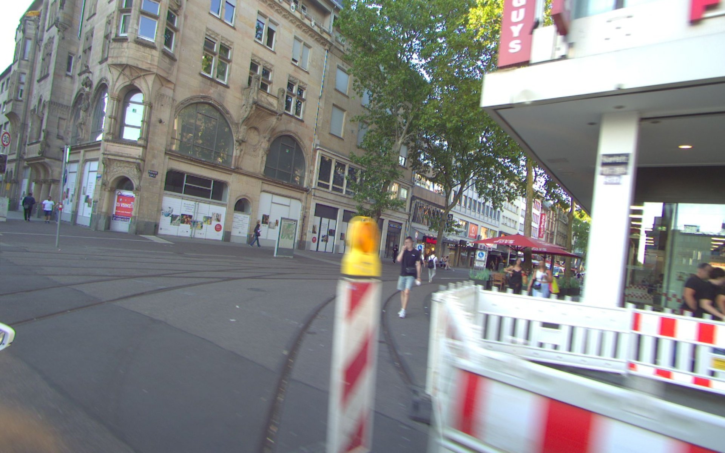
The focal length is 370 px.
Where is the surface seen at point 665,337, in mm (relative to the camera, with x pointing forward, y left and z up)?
(5175, -4190, -1347)

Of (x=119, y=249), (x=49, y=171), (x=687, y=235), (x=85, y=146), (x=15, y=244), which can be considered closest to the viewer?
(x=687, y=235)

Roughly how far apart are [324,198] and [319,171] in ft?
7.90

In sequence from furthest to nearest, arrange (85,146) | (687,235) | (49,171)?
(49,171) > (85,146) > (687,235)

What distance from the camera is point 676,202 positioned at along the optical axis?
8491 mm

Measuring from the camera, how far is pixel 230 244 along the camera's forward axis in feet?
88.5

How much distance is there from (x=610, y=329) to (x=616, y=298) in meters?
0.99

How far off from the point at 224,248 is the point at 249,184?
558 centimetres

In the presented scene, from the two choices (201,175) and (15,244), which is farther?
(201,175)

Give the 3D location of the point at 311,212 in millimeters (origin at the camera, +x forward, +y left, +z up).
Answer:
(32602, 4621, 2053)

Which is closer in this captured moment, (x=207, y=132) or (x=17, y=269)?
(x=17, y=269)

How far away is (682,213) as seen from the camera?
840 cm

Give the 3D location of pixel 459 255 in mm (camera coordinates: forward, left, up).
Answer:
(57504, -14720, -2765)

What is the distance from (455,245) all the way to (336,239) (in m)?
21.7

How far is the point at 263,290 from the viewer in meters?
10.2

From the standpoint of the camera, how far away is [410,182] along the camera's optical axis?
44.8 m

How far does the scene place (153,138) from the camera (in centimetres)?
2200

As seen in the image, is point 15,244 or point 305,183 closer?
point 15,244

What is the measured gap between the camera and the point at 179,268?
13050mm

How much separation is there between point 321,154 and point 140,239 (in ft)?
52.6

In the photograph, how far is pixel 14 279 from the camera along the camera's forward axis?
7.60 meters

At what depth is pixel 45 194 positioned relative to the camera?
96.7 ft

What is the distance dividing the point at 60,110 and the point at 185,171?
12.6 meters
